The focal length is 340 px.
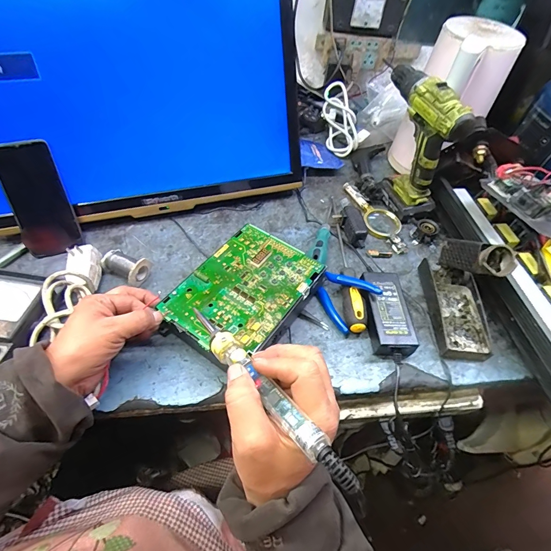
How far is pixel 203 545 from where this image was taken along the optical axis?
387 mm

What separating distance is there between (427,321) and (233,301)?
0.301m

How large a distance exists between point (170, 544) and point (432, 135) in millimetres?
664

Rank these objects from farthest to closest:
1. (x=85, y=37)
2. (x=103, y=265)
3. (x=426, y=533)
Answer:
1. (x=426, y=533)
2. (x=103, y=265)
3. (x=85, y=37)

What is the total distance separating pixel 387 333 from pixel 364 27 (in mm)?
722

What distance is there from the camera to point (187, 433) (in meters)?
1.116

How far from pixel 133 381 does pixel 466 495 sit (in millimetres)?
1231

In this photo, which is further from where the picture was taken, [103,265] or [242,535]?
[103,265]

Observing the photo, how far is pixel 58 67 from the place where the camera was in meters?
0.467

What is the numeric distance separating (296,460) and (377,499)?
1028mm

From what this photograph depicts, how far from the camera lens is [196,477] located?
25.52 inches

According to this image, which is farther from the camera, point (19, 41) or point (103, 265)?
point (103, 265)

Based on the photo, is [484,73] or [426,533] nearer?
[484,73]

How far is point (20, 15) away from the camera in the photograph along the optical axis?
331 millimetres

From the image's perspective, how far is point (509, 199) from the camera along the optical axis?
539mm

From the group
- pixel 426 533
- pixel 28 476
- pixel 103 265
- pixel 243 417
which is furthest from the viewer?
pixel 426 533

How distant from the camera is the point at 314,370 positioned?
0.261 meters

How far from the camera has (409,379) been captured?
46.5 cm

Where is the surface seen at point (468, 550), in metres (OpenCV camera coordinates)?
(0.581, 0.830, 1.024)

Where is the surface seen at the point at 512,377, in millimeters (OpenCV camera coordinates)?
(332, 142, 475)

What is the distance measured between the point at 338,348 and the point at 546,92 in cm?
65.3

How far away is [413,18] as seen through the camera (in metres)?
0.841

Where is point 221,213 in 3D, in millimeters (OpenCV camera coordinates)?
(-102, -118, 644)
